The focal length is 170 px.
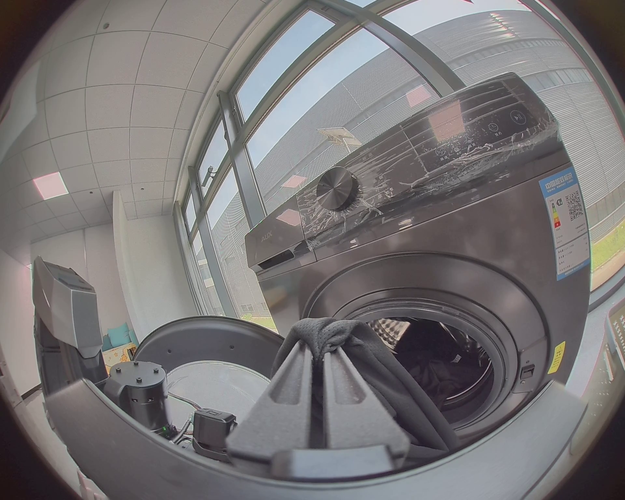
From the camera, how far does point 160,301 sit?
251.2 centimetres

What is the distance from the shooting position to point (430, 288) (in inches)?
7.18

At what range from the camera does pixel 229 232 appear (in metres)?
1.968

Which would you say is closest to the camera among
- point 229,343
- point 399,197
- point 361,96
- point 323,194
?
point 399,197

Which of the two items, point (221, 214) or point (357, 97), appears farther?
point (221, 214)

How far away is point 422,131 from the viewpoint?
0.145 m

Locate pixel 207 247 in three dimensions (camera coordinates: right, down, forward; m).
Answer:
(-1.632, -0.036, 2.354)

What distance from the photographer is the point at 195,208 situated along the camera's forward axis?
2.394 m

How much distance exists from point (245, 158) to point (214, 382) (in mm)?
1719

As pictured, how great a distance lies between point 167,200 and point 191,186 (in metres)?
1.282

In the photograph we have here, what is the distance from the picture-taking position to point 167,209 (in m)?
3.168

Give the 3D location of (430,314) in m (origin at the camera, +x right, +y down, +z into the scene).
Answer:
(0.148, 0.082, 0.181)

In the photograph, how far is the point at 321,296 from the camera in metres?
0.293

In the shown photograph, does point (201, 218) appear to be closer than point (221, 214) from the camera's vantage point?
No

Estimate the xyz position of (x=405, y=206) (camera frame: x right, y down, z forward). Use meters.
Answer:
(0.103, -0.048, 0.173)

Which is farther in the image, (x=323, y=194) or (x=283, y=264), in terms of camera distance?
(x=283, y=264)

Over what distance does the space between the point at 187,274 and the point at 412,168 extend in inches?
158.93

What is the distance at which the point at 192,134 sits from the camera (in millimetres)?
1811

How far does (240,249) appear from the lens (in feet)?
6.023

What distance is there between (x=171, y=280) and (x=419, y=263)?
406.2 centimetres

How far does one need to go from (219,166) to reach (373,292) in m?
2.245

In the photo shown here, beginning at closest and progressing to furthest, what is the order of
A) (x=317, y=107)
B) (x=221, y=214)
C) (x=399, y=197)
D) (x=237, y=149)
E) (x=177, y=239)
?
(x=399, y=197)
(x=317, y=107)
(x=237, y=149)
(x=221, y=214)
(x=177, y=239)

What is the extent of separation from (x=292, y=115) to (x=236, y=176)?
2.325 feet
